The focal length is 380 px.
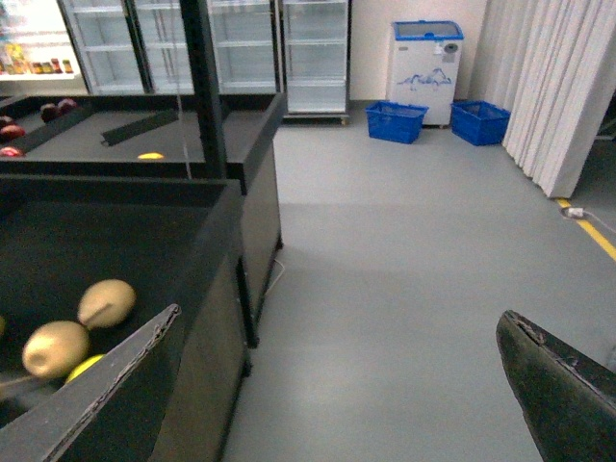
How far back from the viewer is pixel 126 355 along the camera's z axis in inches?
3.04

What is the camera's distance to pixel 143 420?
80 millimetres

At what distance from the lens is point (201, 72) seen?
849 millimetres

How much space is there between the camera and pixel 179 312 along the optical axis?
97 millimetres

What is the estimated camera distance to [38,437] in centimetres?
5.9

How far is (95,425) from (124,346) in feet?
0.056

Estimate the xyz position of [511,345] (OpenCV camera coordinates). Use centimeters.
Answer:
(5.0, 2.7, 9.3)

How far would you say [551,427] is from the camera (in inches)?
3.17

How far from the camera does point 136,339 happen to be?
82mm

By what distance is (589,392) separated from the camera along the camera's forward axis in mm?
71

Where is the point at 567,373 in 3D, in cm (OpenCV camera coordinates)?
(5.2, 2.7, 7.5)

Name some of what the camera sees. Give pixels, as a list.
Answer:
- bare grey floor (404, 261)
- gray floor (385, 261)
- white chest freezer (425, 59)
